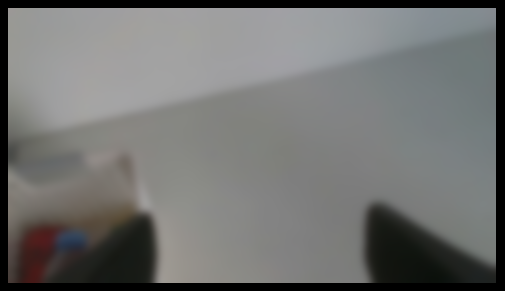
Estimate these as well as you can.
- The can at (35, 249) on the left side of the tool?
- Yes.
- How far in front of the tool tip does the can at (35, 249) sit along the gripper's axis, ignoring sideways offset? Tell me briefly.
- Around 24.2 cm to go.
